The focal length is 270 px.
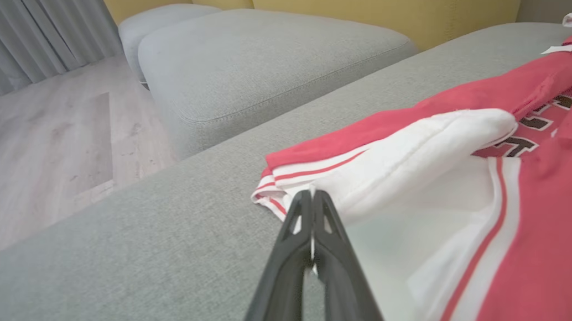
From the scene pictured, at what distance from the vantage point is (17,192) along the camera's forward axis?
3.591 ft

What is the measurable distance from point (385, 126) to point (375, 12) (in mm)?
662

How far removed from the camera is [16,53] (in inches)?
102.15

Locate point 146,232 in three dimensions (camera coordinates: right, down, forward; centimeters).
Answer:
(-10.3, 5.4, 20.6)

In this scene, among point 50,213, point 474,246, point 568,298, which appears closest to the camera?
point 568,298

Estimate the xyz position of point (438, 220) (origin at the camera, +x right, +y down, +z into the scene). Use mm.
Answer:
(86, 34, 142)

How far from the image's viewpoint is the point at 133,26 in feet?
5.368

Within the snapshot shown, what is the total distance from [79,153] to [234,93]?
1.114m

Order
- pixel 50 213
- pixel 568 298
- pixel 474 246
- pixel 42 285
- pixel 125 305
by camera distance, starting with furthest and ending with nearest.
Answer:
1. pixel 50 213
2. pixel 42 285
3. pixel 125 305
4. pixel 474 246
5. pixel 568 298

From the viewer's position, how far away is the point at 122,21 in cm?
223.6

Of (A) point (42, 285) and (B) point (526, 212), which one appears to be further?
(A) point (42, 285)

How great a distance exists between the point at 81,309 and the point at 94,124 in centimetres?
161.9

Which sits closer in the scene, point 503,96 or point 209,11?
point 503,96

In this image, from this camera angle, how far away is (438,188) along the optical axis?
0.156 meters

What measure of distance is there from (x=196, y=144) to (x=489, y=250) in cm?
43.5

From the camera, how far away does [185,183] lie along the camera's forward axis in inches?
9.89

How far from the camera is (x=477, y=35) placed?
43.4cm

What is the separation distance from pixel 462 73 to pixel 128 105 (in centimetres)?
171.8

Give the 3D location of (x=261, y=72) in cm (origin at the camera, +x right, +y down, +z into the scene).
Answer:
(-4.3, -16.5, 52.0)

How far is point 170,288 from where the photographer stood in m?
0.160

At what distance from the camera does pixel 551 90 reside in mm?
196

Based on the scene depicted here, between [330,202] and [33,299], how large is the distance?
221 mm

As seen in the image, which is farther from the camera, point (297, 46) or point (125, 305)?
point (297, 46)
